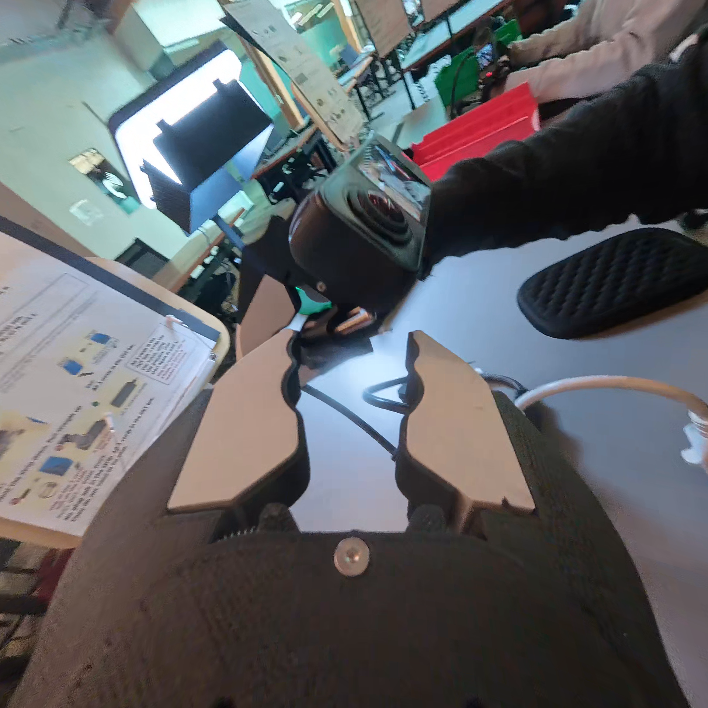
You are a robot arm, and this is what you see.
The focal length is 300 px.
Find the depth of the surface at (563, 109). 70.7 centimeters
From where the camera is, is the surface at (694, 72) the more distant one compared to the surface at (562, 512)? Write 1 for yes and 0 for no. 1
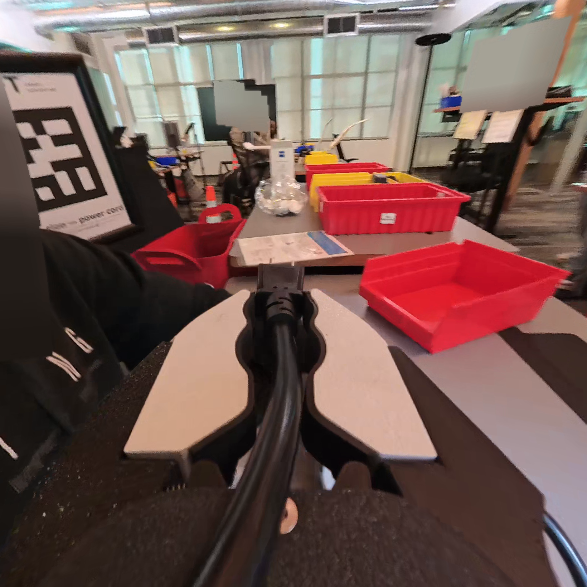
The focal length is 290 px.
Find the depth of the surface at (149, 223). 105.0 centimeters
From where the camera is, is the surface at (499, 198) the more distant one compared to the surface at (493, 431)? Write 1 for yes and 0 for no. 1
